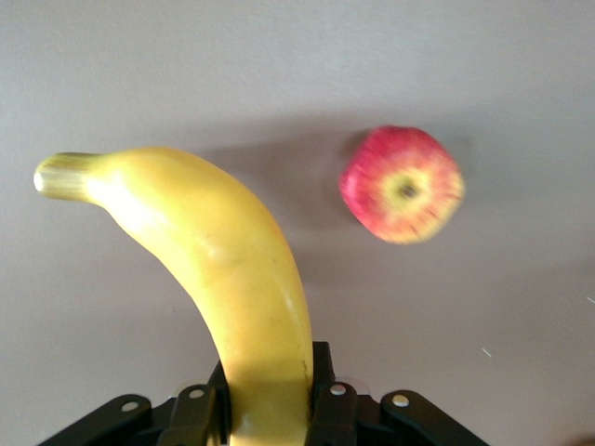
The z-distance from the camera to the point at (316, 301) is 29.5 centimeters.
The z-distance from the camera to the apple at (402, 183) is 19.6 centimeters.
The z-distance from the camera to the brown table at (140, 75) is 24.1 centimeters.
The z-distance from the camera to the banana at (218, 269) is 11.3 centimeters.
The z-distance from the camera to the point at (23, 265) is 29.7 centimeters.
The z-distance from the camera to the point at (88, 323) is 31.5 centimeters.
